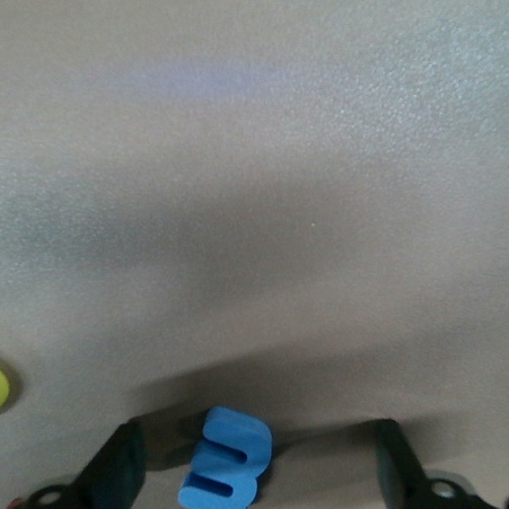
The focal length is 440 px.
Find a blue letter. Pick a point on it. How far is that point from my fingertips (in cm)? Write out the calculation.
Where the fingertips would meet: pixel (260, 431), depth ≈ 16.4 cm
Blue letter: pixel (225, 465), depth ≈ 14.2 cm
Ahead = object depth - fingertip depth = 14.2 - 16.4 = -2.2 cm
Right of the fingertips ≈ -1.0 cm
Down from the fingertips ≈ 0.3 cm
Total distance = √(ahead² + right² + down²) = √((-2.2)² + (-1.0)² + 0.3²) = 2.4 cm
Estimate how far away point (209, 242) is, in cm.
13.1
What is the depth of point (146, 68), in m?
0.119
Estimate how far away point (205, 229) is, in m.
0.130
